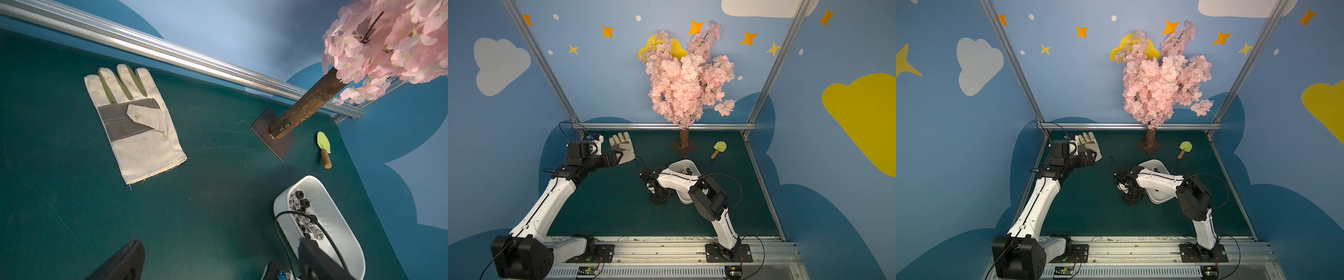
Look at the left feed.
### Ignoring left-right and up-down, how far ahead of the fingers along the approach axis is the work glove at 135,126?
9.8 in.

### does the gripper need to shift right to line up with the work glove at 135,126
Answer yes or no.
No.

